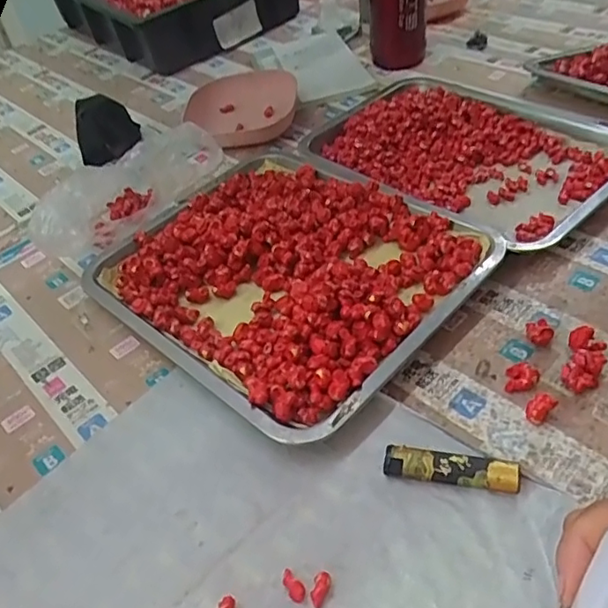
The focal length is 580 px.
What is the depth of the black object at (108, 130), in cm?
72.3
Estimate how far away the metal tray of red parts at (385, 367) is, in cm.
51.7
